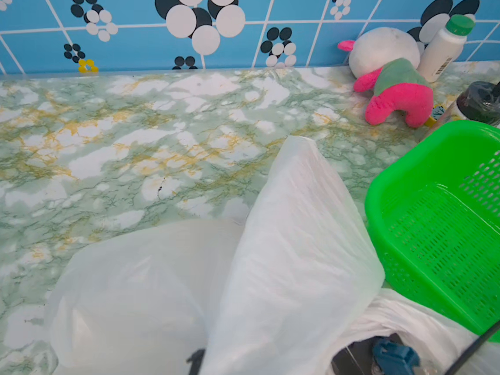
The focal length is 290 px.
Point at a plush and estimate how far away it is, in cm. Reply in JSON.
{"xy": [383, 51], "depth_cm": 51.7}
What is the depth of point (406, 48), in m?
0.517
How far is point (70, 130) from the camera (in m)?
0.485
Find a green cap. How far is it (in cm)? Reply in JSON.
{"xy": [461, 24], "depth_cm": 50.8}
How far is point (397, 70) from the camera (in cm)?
48.9
